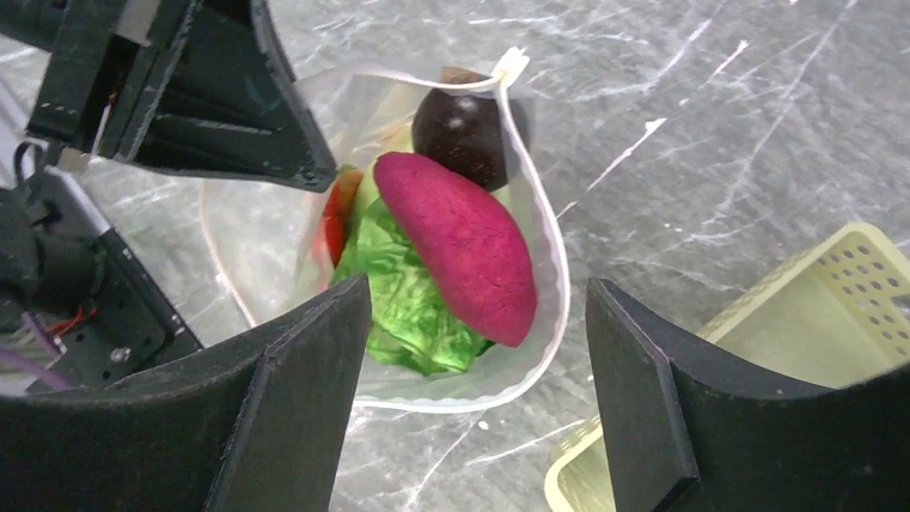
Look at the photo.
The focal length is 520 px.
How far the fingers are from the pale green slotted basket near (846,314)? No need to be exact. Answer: Right now, the pale green slotted basket is 412 mm from the gripper tips.
